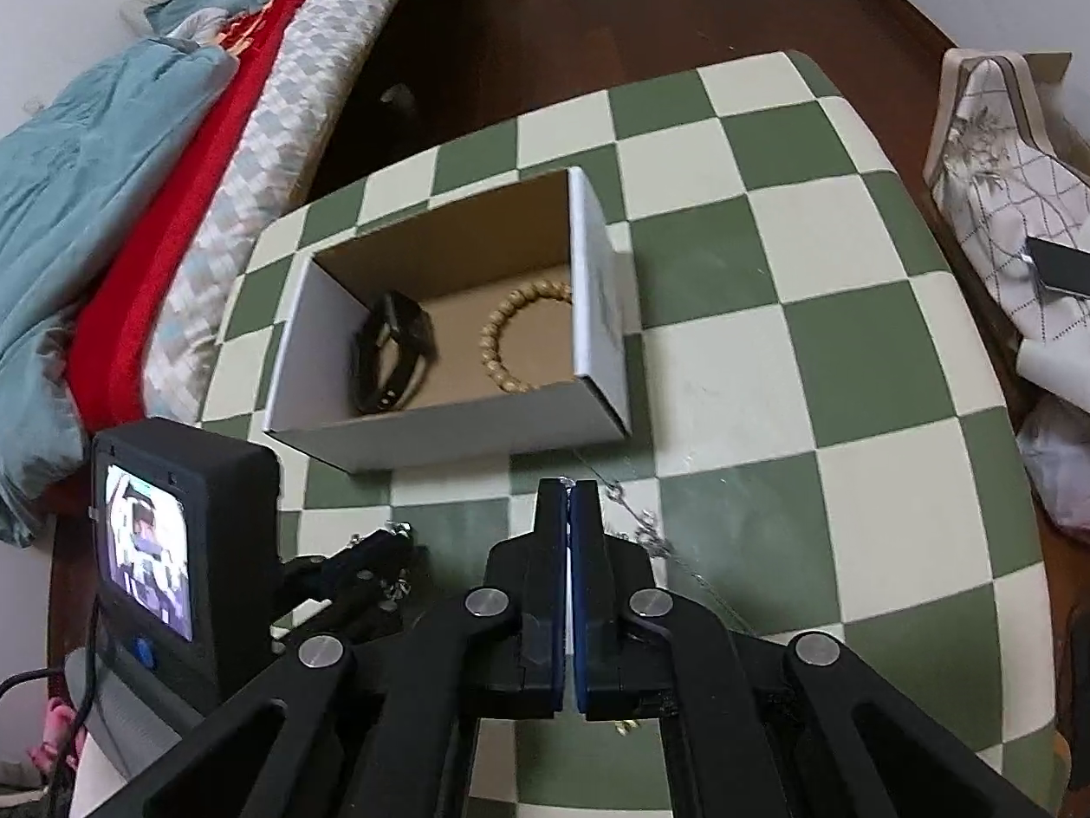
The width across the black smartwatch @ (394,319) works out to 2.8 in.
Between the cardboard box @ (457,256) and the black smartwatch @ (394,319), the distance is 2.1 in.
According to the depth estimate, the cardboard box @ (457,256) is 12.4 in from the camera.
